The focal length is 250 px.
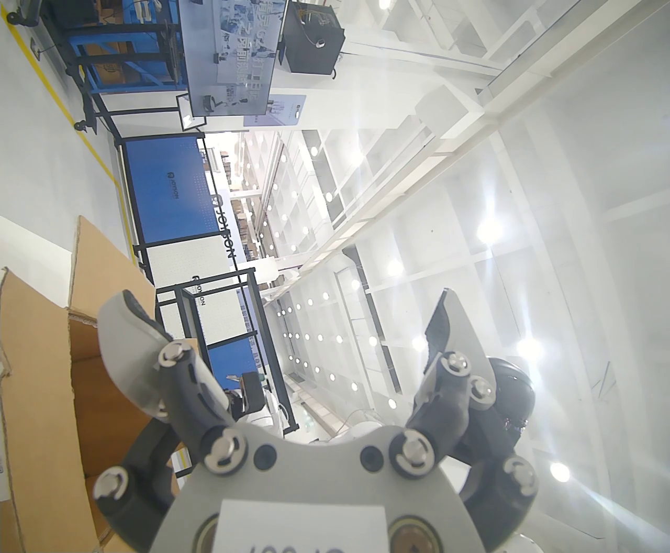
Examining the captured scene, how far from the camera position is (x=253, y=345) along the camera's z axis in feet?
10.683

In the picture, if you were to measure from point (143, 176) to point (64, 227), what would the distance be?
1.885 m

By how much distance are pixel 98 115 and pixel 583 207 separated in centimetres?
518.8

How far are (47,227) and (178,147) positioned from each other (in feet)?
7.908

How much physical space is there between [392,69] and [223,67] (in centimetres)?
217.9

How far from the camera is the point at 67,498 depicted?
6.45 inches

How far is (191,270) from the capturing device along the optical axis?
10.513ft

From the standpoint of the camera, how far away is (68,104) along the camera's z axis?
6.282 feet

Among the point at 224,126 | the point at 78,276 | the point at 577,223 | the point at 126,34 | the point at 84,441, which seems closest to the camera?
the point at 78,276

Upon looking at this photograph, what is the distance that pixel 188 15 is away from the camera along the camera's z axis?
1.648m

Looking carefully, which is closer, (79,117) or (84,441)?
(84,441)

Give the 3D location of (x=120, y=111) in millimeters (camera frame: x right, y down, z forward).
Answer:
(-2329, -1977, 2728)

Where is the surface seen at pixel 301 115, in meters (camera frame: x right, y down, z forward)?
(-0.268, -2.336, 3.473)

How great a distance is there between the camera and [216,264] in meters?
3.308

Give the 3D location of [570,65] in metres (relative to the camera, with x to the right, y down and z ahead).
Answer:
(2.443, -2.099, 2.122)

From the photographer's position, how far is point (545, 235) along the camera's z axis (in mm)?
2695

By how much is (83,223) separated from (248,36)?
8.424ft

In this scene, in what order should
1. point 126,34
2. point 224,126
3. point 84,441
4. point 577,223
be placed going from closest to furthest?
point 84,441, point 126,34, point 577,223, point 224,126

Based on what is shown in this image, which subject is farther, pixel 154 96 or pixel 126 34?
pixel 154 96

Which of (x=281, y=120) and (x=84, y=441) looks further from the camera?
(x=281, y=120)

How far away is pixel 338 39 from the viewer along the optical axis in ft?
8.925

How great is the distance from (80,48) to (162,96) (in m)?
1.113

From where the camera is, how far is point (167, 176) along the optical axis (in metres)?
3.214
